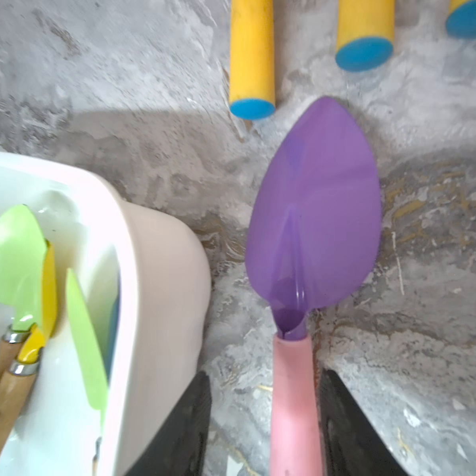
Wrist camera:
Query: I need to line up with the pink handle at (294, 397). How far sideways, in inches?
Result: Right: 0.4 in
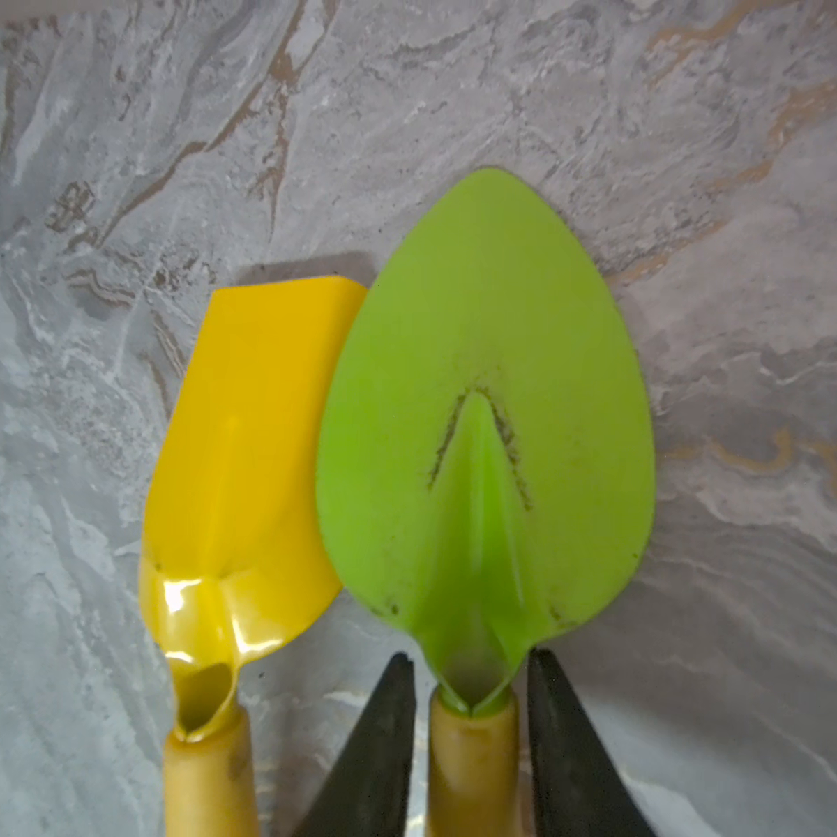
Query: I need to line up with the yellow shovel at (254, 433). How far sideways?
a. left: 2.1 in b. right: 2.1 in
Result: a
